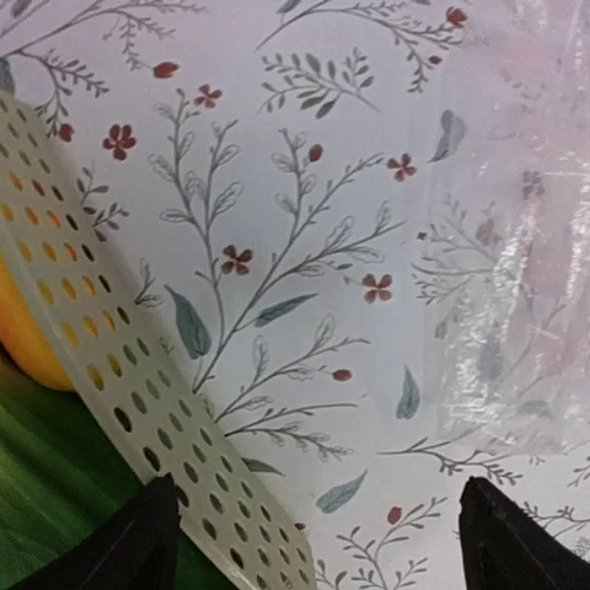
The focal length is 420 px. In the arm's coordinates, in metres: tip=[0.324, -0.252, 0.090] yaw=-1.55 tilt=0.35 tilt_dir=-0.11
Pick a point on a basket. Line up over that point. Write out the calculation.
Basket: pixel (134, 392)
Spot straight below the gripper: (311, 384)
Error right in the picture ≈ -0.059 m
Error up in the picture ≈ 0.015 m
Picture right, in the arm's axes = (cos(yaw), sin(yaw)) = (cos(-1.55), sin(-1.55)) = (0.021, -1.000)
Picture up, in the arm's axes = (-sin(yaw), cos(yaw)) = (1.000, 0.021)
Move = error right × picture right + error up × picture up = -0.059 × (0.021, -1.000) + 0.015 × (1.000, 0.021) = (0.014, 0.059) m
Goal = tip + move = (0.324, -0.252) + (0.014, 0.059) = (0.338, -0.193) m
Length of the move = √(0.014² + 0.059²) = 0.061 m
Lined up to begin with (within 0.02 m)? 0.061 ≥ 0.02, so no
